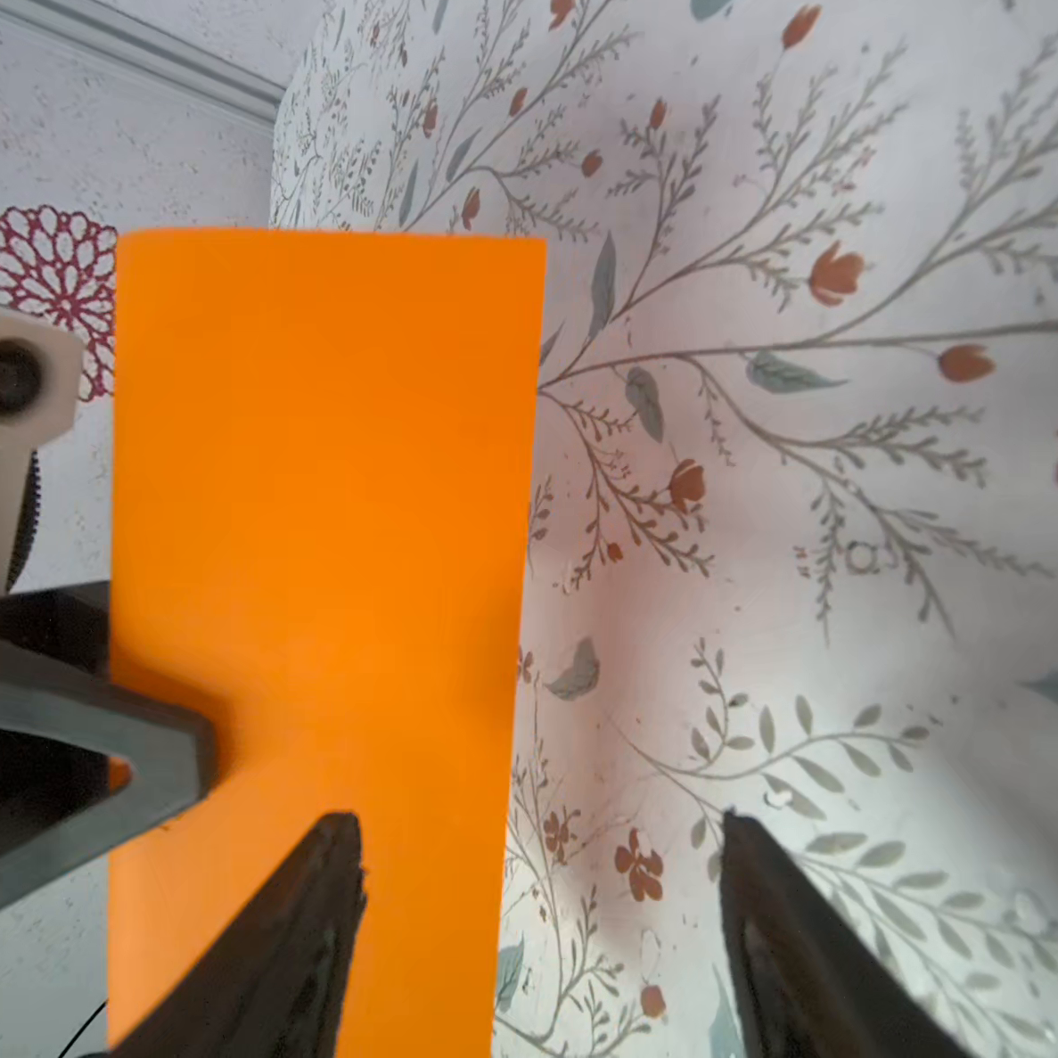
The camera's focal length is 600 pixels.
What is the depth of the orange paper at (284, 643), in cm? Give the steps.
Real size ≈ 8.6 cm
Endpoints: (111, 637), (515, 651)
Size in pixels = sqrt((515 - 111)^2 + (651 - 637)^2) = 404 px
Distance from the camera = focal length * real size / size in pixels = 600 * 8.6 / 404 = 12.8 cm
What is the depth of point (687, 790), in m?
0.145
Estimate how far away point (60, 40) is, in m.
0.551
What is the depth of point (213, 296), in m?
0.119
